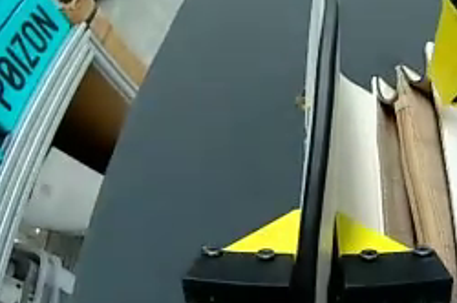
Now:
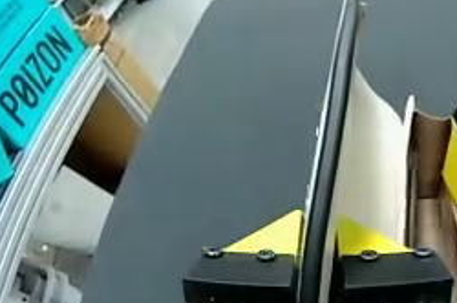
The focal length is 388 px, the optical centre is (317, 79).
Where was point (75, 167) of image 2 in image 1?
[64, 147]
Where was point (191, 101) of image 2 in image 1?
[178, 78]
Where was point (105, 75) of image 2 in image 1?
[91, 53]
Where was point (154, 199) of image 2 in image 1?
[143, 181]
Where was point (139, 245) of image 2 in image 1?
[130, 228]
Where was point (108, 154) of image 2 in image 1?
[96, 132]
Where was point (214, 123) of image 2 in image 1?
[202, 100]
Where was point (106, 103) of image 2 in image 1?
[93, 81]
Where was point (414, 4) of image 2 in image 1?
out of view
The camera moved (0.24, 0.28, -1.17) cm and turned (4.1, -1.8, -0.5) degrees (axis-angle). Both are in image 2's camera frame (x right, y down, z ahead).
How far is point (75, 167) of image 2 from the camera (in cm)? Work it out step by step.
Match in image 1: (64, 147)
Lens distortion: too large to triangulate
Depth by eye ~ 108.4 cm
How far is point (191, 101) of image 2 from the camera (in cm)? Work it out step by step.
Match in image 1: (178, 78)
Lens distortion: too large to triangulate
Depth by eye ~ 54.3 cm
